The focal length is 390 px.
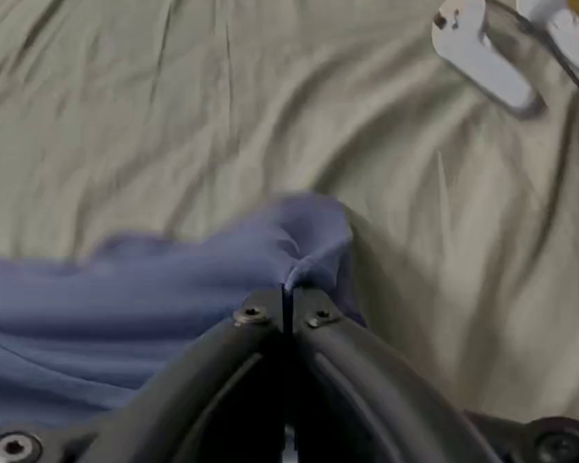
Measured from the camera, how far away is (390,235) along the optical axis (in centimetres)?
24.5

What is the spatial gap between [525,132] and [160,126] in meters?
0.30

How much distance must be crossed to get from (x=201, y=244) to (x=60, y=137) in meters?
0.21

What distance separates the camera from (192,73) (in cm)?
35.1

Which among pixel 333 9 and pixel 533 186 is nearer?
pixel 533 186

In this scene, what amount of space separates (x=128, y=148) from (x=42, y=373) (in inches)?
7.86

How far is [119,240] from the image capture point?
10.60 inches

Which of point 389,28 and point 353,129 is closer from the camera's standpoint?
point 353,129

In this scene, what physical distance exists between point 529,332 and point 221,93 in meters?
0.30

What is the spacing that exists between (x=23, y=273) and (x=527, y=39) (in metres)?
0.49

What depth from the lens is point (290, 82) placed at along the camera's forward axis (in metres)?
0.32

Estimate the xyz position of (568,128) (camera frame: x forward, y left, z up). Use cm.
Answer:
(25.3, -22.4, 6.8)

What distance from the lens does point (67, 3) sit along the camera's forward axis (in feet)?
1.65

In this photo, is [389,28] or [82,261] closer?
[82,261]

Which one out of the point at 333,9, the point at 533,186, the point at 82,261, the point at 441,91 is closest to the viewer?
the point at 533,186

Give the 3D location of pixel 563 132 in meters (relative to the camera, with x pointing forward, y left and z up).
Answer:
(0.252, -0.216, 0.064)

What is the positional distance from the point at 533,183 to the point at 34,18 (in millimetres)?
732

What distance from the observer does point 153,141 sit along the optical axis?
1.029ft

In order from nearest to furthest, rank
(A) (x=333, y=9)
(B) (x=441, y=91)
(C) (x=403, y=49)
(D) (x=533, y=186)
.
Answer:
(D) (x=533, y=186) → (B) (x=441, y=91) → (C) (x=403, y=49) → (A) (x=333, y=9)

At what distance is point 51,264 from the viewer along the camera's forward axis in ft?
0.88

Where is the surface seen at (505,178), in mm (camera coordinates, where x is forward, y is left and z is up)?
(247, -152, 29)

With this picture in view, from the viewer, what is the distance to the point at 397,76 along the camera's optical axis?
308mm

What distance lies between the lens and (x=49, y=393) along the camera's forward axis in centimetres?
19.2
